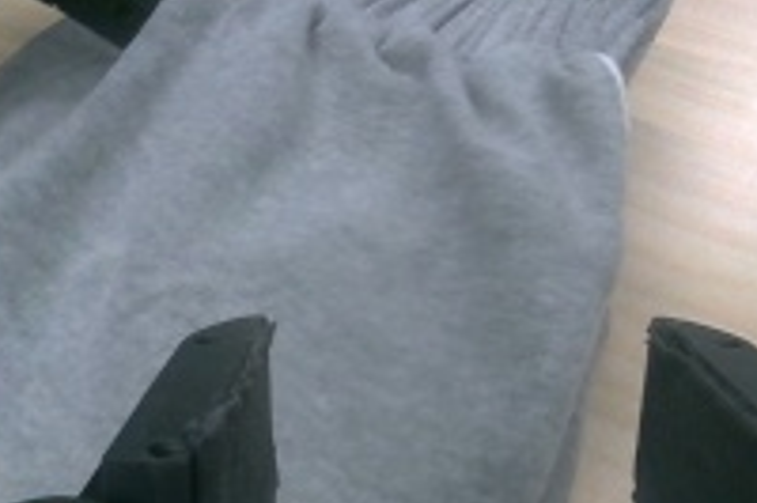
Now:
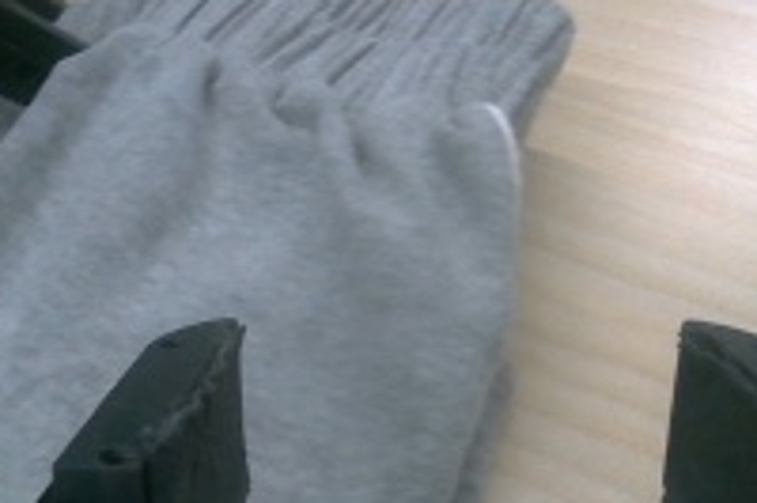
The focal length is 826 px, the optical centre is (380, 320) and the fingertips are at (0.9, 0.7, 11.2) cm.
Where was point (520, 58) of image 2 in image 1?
[625, 14]
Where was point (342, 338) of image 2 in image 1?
[457, 268]
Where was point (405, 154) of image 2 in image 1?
[517, 97]
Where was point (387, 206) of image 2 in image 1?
[505, 142]
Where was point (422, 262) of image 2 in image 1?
[542, 195]
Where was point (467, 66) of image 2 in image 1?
[573, 19]
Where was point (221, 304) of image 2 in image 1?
[331, 233]
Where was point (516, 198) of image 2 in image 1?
[627, 143]
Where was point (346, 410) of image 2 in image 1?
[462, 335]
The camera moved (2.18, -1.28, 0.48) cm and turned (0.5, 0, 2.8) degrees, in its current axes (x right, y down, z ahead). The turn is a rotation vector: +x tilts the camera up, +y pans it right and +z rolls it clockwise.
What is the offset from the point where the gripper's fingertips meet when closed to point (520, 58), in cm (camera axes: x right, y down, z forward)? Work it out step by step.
Same point in image 1: (625, 14)
Lens distortion: small
Corrected for the turn = (625, 14) rotated by (-0.5, 0, -2.8) degrees = (609, 11)
Parallax in x = 609 − 520 = 89 px
Pixels from centre = 609 − 380 = 229 px
Depth = (focal length × move right − pixels from centre × move ahead) ÷ parallax = (826 × 2.18 − 229 × 0.48) ÷ 89 = (1800.68 − 109.92) ÷ 89 = 1690.76 ÷ 89 = 19.0 cm
Right of the camera = (x − centre x) × depth ÷ focal length = (520 − 380) × 19.0 ÷ 826 = 3.2 cm
Down from the camera = (y − centre y) × depth ÷ focal length = (58 − 320) × 19.0 ÷ 826 = -6.0 cm
Offset = (right, down, depth) − fingertips = (3.2, -6.0, 19.0) − (0.9, 0.7, 11.2) = (2.3, -6.7, 7.8) cm
Between the fingers? no
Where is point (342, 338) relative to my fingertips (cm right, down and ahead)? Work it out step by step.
Same point in image 1: (457, 268)
Lens distortion: small
Corrected for the turn = (457, 268) rotated by (-0.5, 0, -2.8) degrees = (455, 272)
Parallax in x = 455 − 342 = 113 px
Pixels from centre = 455 − 380 = 75 px
Depth = (focal length × move right − pixels from centre × move ahead) ÷ parallax = (826 × 2.18 − 75 × 0.48) ÷ 113 = (1800.68 − 36) ÷ 113 = 1764.68 ÷ 113 = 15.6 cm
Right of the camera = (x − centre x) × depth ÷ focal length = (342 − 380) × 15.6 ÷ 826 = -0.7 cm
Down from the camera = (y − centre y) × depth ÷ focal length = (338 − 320) × 15.6 ÷ 826 = 0.3 cm
Offset = (right, down, depth) − fingertips = (-0.7, 0.3, 15.6) − (0.9, 0.7, 11.2) = (-1.6, -0.4, 4.4) cm
Between the fingers? no
